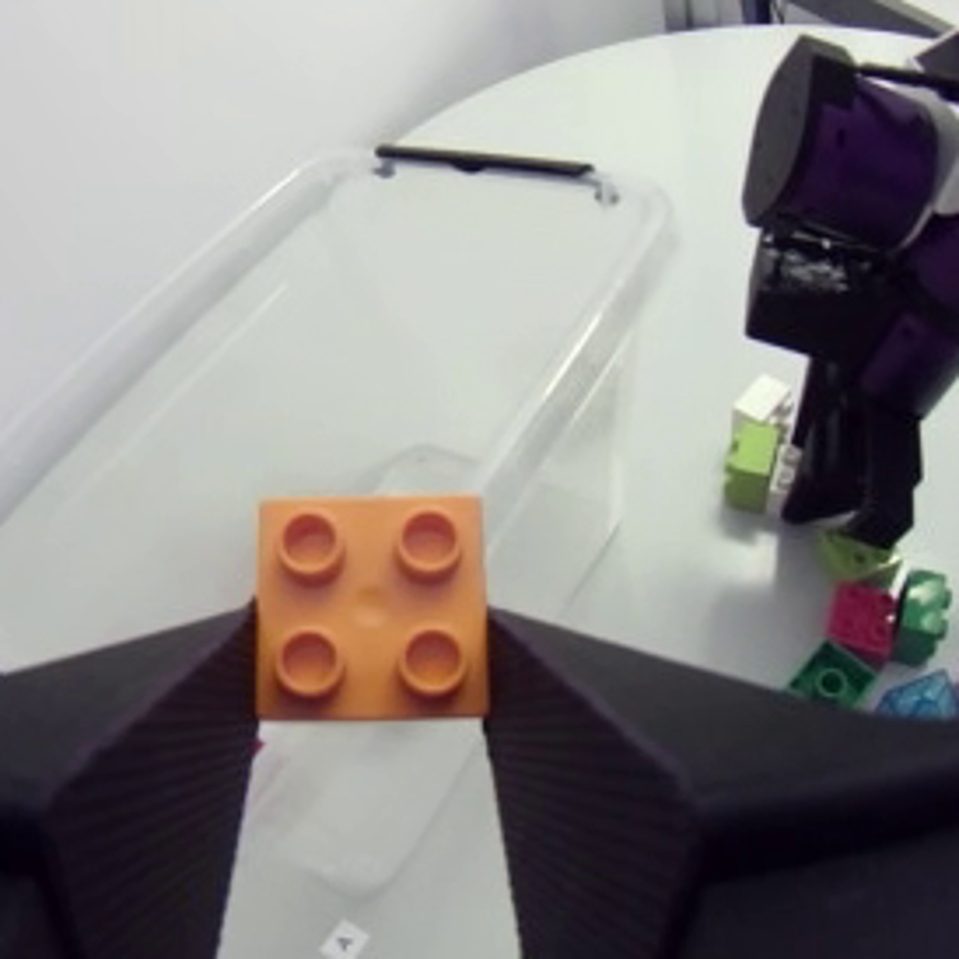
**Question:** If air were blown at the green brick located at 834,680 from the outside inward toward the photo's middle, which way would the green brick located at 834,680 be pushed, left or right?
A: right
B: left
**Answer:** B: left

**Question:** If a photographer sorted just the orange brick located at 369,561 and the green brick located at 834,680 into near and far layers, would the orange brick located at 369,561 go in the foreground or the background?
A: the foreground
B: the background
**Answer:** A: the foreground

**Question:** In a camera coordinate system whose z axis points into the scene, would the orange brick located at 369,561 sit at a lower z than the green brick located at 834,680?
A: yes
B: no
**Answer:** A: yes

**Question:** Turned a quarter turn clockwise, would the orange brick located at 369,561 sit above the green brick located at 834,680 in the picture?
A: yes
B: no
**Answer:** A: yes

